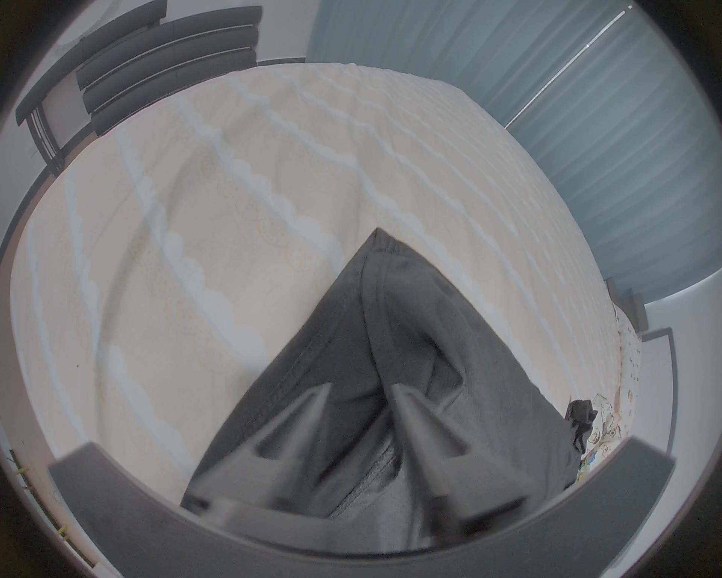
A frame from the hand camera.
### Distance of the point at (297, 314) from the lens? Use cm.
The point at (297, 314) sits about 10.7 cm away.

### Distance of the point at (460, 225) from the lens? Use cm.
The point at (460, 225) sits about 18.1 cm away.

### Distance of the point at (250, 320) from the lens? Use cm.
The point at (250, 320) sits about 9.8 cm away.

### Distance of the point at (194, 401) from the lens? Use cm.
The point at (194, 401) sits about 7.5 cm away.

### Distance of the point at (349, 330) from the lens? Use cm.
The point at (349, 330) sits about 12.8 cm away.

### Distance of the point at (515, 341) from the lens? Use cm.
The point at (515, 341) sits about 16.2 cm away.

